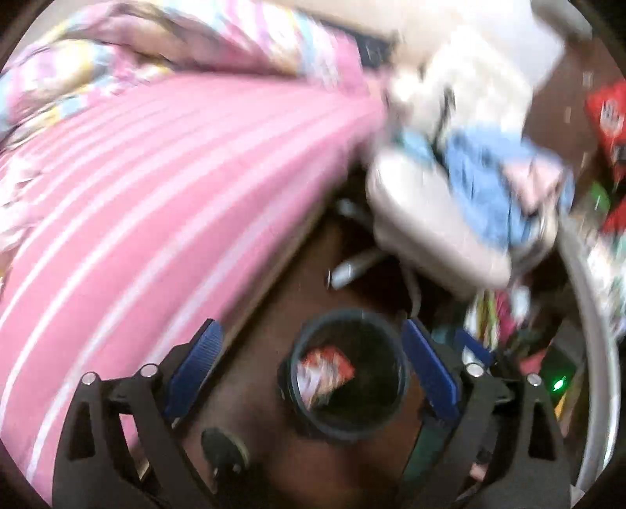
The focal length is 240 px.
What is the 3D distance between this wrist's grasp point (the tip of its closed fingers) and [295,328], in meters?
0.641

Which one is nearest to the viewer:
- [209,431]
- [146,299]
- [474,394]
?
[474,394]

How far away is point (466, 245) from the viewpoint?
0.486 m

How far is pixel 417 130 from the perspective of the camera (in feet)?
2.360

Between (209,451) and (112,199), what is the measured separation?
0.609 metres

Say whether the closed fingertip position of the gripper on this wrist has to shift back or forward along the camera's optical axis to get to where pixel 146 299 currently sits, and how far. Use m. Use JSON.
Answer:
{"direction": "forward", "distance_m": 0.078}

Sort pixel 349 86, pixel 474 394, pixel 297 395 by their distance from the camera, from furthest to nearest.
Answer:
pixel 349 86, pixel 297 395, pixel 474 394

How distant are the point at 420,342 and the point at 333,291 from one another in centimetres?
77.8

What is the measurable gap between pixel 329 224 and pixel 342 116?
0.515 metres

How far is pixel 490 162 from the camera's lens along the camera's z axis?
0.565 m

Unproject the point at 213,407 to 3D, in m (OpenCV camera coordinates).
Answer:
(-0.268, 0.413, 0.523)

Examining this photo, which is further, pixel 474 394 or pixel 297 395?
pixel 297 395

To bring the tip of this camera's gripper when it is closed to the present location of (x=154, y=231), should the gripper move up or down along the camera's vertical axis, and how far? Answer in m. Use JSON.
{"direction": "up", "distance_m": 0.063}

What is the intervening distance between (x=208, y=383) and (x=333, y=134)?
2.350 ft

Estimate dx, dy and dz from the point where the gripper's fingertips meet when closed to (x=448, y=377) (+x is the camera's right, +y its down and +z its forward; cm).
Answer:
(4.8, 0.7, -6.5)

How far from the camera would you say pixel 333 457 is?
0.544m

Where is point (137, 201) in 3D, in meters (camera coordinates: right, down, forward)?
(-0.218, -0.067, 0.239)

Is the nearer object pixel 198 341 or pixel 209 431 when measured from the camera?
pixel 198 341

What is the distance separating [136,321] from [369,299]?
0.817 meters

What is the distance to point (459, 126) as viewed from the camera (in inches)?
27.13

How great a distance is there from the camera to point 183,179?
0.281 meters

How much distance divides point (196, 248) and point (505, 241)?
2.501ft

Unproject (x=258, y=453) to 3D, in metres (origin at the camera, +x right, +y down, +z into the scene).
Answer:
(-0.148, 0.554, 0.492)

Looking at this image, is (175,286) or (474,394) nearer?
(474,394)

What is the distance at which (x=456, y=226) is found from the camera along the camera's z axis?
51.3 centimetres

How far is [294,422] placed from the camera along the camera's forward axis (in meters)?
0.579

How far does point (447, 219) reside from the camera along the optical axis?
51.3 cm
